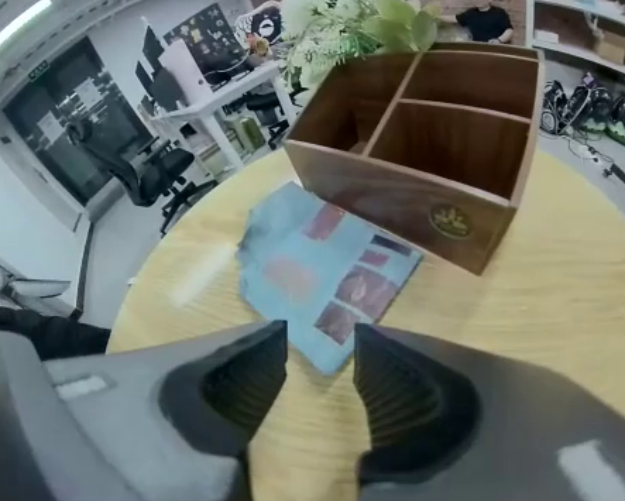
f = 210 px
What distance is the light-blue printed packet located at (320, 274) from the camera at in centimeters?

16.6 centimetres.

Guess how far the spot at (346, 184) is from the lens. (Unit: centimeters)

16.3 centimetres.

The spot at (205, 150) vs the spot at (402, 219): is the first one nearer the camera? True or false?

False.

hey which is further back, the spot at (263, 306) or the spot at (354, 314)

The spot at (263, 306).

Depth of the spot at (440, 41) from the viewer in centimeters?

11.6 centimetres.

